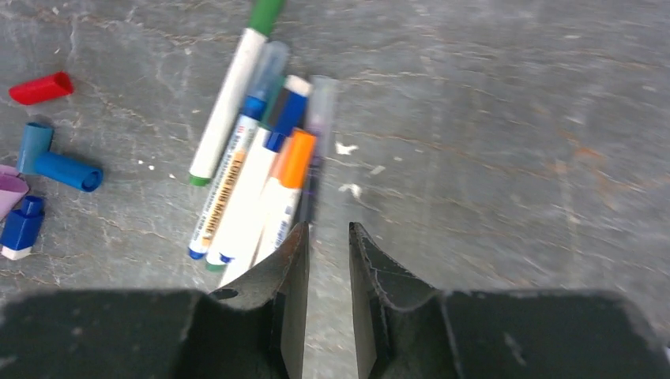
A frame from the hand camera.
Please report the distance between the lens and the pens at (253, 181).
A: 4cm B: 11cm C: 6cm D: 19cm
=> D
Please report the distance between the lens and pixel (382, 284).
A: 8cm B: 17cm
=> A
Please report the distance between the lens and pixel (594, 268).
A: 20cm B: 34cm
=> A
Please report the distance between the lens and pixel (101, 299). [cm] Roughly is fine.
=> 3cm
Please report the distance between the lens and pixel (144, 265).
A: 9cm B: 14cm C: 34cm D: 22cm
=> D
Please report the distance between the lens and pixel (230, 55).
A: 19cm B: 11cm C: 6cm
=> A
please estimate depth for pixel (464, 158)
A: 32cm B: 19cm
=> B
